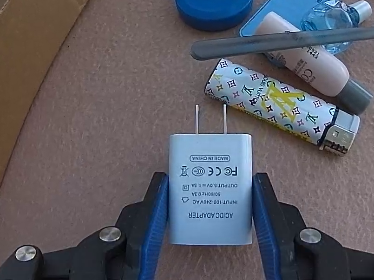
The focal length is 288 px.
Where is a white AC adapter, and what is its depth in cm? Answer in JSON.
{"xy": [210, 155], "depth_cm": 11.3}
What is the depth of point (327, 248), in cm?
7.0
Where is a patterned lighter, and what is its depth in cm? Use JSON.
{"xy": [278, 109], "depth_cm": 13.8}
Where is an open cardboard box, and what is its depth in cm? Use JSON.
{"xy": [22, 43], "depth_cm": 14.0}
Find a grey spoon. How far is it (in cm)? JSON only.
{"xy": [301, 40], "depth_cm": 13.4}
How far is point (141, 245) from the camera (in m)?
0.074
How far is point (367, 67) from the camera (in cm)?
15.3
